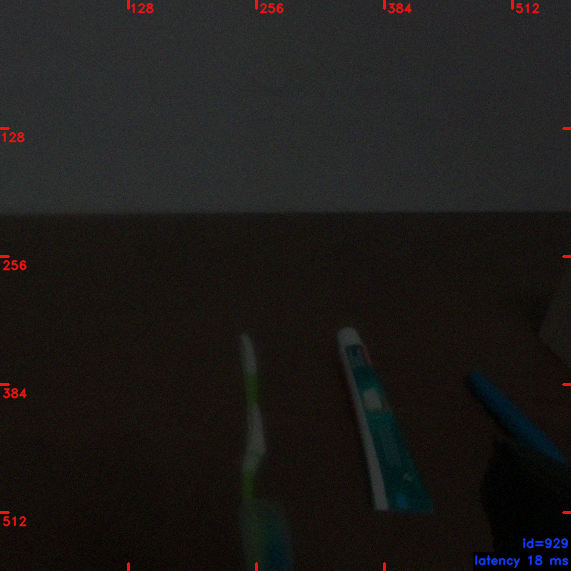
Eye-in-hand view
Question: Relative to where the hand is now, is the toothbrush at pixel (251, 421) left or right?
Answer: Right

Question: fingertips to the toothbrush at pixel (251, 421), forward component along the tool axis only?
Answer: 18.6 centimeters

